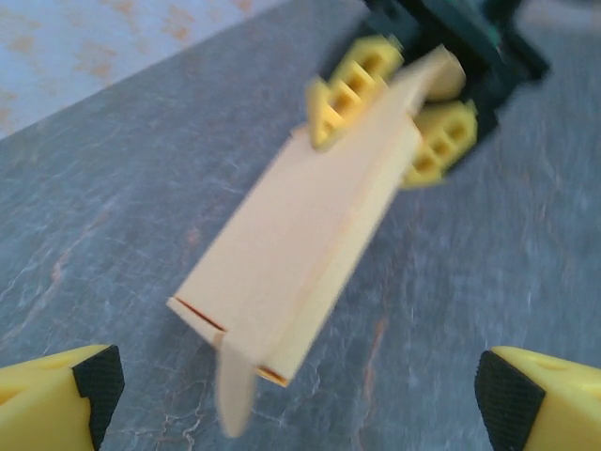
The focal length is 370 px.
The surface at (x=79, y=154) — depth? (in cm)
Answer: 41.8 cm.
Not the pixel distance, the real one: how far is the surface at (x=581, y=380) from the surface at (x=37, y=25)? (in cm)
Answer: 60.1 cm.
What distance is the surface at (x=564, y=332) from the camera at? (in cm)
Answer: 22.2 cm.
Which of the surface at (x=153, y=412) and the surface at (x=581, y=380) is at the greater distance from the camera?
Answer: The surface at (x=153, y=412).
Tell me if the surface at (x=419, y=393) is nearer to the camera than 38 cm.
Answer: Yes.
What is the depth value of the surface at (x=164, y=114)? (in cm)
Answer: 46.0 cm.
